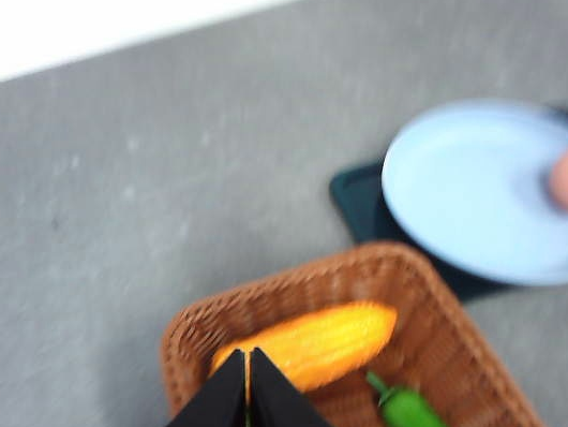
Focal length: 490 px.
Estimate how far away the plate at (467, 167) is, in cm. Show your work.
True span ≈ 15.5 cm
Opposite edges: (384, 192), (547, 192)
Span in the image = 547 - 384 = 163 px
Distance from the camera = focal length × true span / span in the image = 490 × 15.5 / 163 = 46.6 cm
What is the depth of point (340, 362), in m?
0.328
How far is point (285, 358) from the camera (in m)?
0.319
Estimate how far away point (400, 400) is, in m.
0.312
